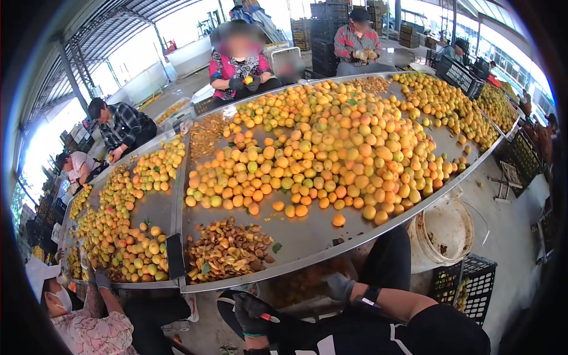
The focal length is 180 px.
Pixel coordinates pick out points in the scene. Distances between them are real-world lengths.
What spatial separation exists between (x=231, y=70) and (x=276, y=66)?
767mm

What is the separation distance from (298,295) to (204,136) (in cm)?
88.6

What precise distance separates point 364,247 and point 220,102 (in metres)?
1.334

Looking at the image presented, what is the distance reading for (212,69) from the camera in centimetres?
100.6

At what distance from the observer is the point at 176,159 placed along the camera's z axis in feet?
2.532

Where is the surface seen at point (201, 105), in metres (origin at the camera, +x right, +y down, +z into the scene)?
(-0.881, -0.741, 1.606)

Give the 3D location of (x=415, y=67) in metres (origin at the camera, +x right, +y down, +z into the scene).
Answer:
(1.857, -1.593, 1.773)

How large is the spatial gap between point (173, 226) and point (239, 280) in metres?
0.338

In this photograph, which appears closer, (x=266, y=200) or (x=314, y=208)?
(x=314, y=208)

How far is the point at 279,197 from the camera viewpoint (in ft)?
2.204

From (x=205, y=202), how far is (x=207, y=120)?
58.6cm

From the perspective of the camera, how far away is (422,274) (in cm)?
69.4

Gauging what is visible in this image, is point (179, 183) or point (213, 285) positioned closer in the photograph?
point (213, 285)

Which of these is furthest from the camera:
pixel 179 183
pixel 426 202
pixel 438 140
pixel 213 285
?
pixel 438 140

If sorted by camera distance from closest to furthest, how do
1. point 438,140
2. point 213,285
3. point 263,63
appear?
point 213,285, point 438,140, point 263,63

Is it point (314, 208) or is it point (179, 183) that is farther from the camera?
point (179, 183)

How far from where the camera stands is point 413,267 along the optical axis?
24.99 inches

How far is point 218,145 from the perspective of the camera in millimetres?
907

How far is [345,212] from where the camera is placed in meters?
0.599

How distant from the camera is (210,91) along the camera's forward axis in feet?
4.889

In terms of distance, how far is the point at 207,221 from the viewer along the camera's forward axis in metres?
0.650

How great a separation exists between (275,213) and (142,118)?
1.491 meters

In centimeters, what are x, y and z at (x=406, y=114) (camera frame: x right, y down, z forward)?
(71.1, -37.5, 87.3)
